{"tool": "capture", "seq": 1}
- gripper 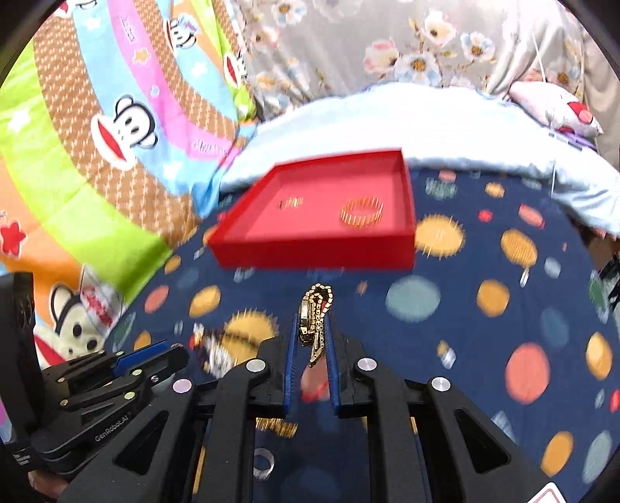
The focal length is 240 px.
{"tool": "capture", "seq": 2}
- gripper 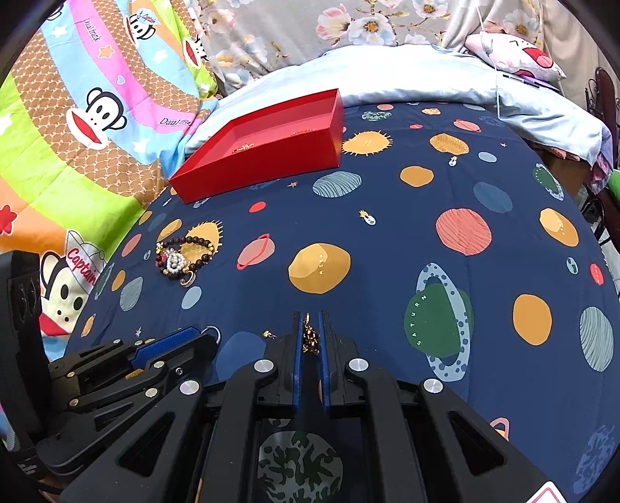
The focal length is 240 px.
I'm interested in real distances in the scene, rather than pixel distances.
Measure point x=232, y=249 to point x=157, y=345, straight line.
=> 0.116 meters
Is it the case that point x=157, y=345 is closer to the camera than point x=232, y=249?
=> Yes
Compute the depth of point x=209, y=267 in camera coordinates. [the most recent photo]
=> 0.217 meters
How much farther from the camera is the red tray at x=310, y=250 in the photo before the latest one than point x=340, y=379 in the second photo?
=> 0.166 meters
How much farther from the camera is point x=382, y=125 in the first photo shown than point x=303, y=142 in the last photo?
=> 0.305 meters
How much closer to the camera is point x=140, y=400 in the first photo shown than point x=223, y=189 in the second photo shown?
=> 0.209 meters
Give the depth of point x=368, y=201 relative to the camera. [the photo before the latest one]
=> 0.339 meters
